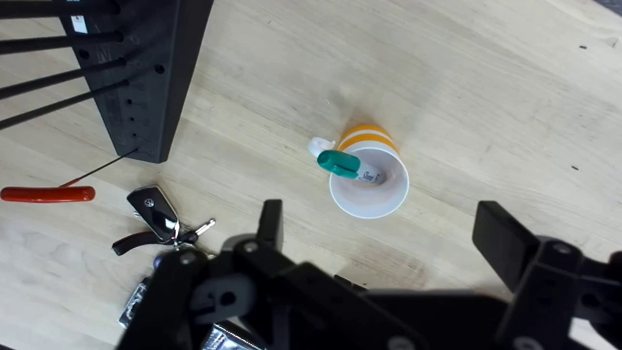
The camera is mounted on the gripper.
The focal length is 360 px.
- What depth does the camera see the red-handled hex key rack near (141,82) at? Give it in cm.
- 36.4 cm
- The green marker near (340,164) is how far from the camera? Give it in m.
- 0.292 m
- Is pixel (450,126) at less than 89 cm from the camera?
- yes
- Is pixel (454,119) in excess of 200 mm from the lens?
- yes
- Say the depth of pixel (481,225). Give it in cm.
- 15.5 cm
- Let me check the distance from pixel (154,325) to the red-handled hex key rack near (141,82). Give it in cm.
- 34.0 cm
